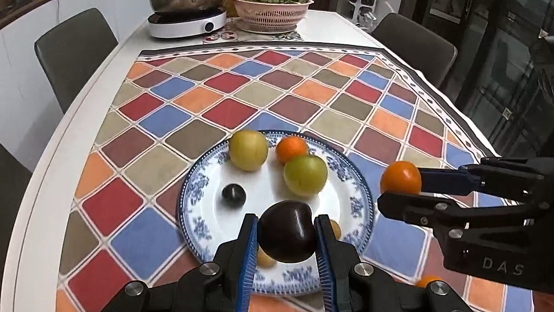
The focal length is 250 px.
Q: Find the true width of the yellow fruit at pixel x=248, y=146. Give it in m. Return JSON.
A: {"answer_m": 0.045}
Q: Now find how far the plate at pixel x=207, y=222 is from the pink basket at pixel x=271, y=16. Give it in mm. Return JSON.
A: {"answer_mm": 586}
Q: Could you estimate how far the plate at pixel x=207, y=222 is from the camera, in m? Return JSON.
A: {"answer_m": 0.247}
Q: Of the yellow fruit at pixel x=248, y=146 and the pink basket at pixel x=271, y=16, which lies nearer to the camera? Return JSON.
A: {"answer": "yellow fruit"}
